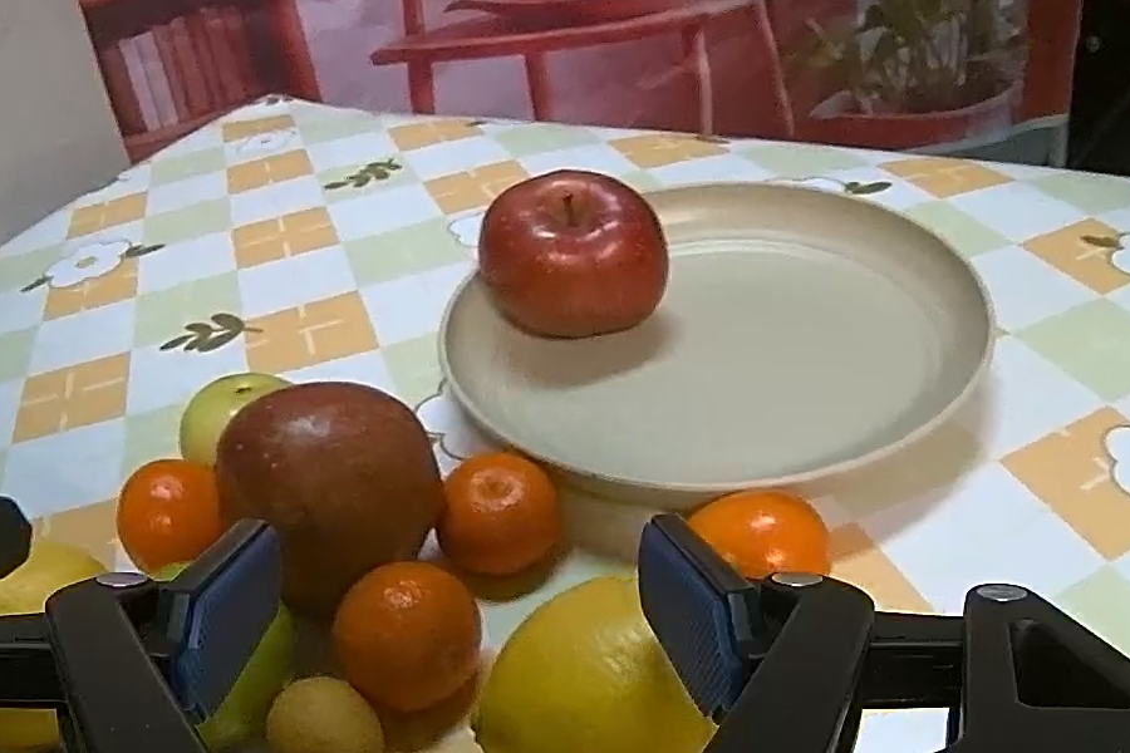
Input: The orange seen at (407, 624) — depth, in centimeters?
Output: 21.8 centimeters
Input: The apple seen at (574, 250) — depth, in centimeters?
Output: 32.8 centimeters
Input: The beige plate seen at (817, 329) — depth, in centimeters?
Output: 33.5 centimeters
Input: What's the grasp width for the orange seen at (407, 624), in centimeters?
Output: 3.7 centimeters
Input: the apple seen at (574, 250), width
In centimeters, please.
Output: 7.0 centimeters
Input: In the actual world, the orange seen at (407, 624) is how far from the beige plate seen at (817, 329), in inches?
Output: 7.9 inches
